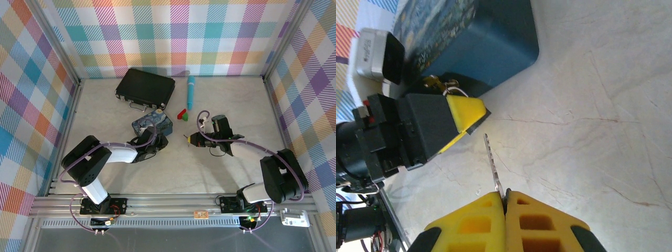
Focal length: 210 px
- the padlock @ <452, 91> lateral side vs the fingertips: Left
- Image vertical correction to aim the gripper at the padlock @ <452, 91>: Up
